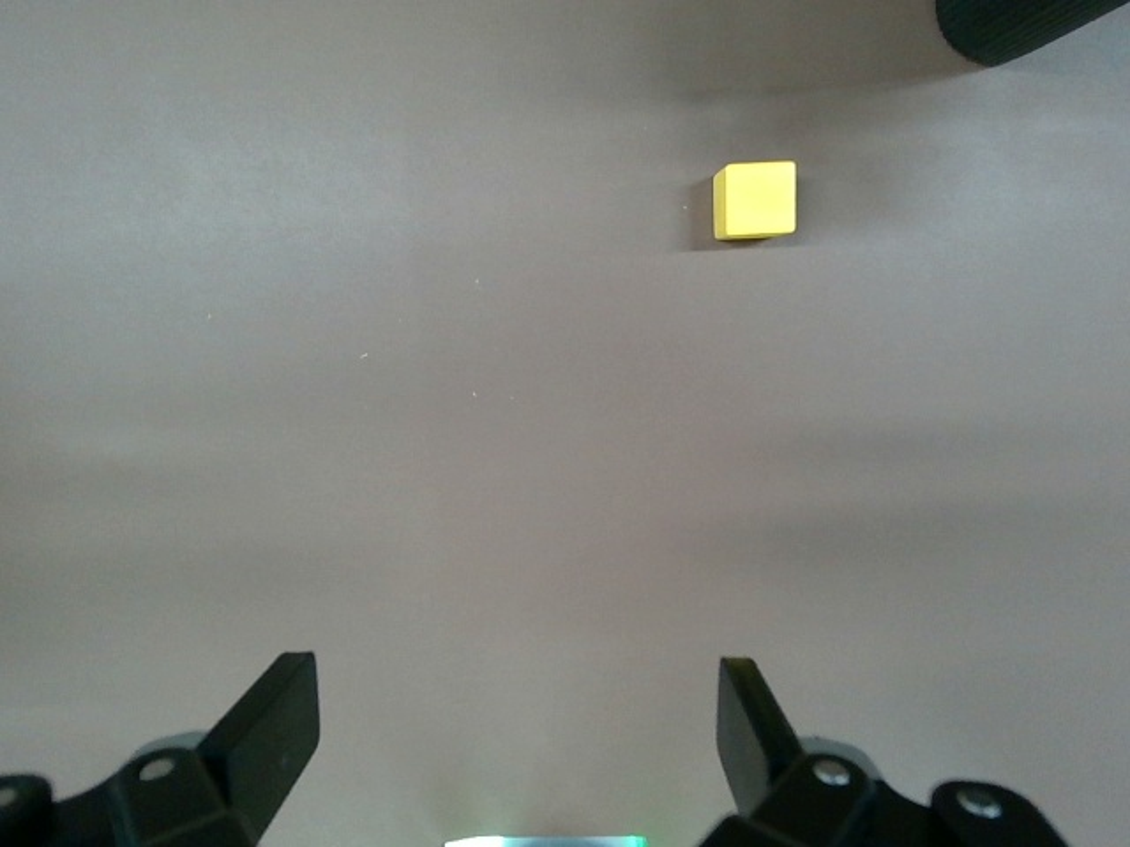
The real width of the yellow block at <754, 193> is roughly 5.7 cm.
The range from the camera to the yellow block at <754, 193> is 48.4 cm.
